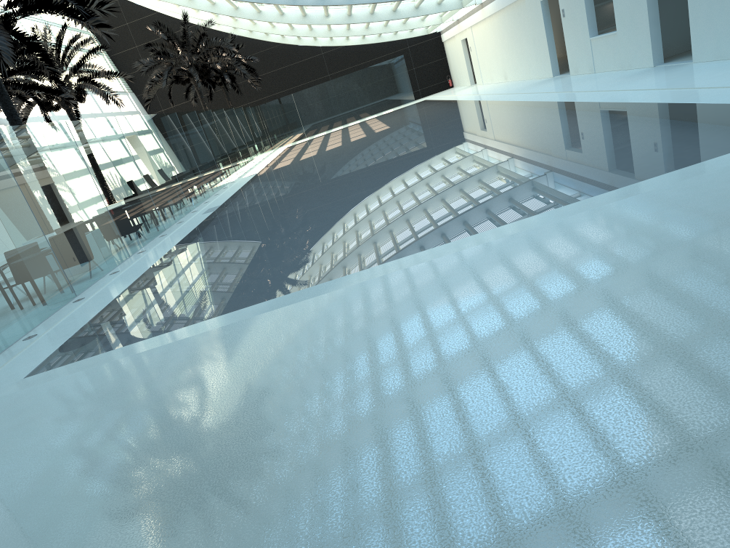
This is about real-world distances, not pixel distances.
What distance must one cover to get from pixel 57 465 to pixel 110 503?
3.09ft

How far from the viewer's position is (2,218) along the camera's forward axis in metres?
9.15

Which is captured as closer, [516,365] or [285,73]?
[516,365]

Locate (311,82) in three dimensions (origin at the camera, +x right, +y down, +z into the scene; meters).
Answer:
(-3.29, -11.64, 42.17)

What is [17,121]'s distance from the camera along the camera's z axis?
12.9 meters

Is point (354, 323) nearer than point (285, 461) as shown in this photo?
No

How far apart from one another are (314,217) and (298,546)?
8469 mm

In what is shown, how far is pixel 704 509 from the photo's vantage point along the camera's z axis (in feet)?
6.29

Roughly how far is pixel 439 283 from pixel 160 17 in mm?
41043

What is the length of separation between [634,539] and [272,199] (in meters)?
13.8

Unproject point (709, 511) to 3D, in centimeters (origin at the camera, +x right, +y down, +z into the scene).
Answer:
(109, 74, 190)

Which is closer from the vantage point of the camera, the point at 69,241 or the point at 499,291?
the point at 499,291

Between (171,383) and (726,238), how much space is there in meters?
3.95

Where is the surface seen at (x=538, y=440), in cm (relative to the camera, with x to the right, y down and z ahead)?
(73, 69, 256)

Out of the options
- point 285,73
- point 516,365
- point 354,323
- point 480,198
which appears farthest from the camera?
point 285,73

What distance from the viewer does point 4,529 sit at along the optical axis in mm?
3271

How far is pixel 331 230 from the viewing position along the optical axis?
29.6 ft

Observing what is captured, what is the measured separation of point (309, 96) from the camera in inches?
1618

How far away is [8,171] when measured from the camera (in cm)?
979

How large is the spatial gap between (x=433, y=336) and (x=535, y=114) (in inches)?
449

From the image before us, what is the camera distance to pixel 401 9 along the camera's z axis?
29408 mm

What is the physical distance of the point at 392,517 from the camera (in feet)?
7.72

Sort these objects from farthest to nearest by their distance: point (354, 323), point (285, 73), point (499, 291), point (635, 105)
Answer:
point (285, 73) → point (635, 105) → point (354, 323) → point (499, 291)
